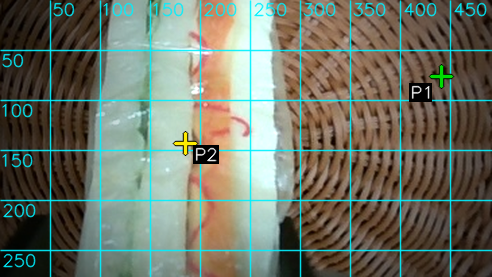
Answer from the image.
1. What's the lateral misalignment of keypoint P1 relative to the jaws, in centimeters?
Probably 11.0 cm to the right.
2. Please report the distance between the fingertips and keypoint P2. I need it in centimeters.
Roughly 4.3 cm.
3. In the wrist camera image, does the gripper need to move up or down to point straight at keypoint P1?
Go up.
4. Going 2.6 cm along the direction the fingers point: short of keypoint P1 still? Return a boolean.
true
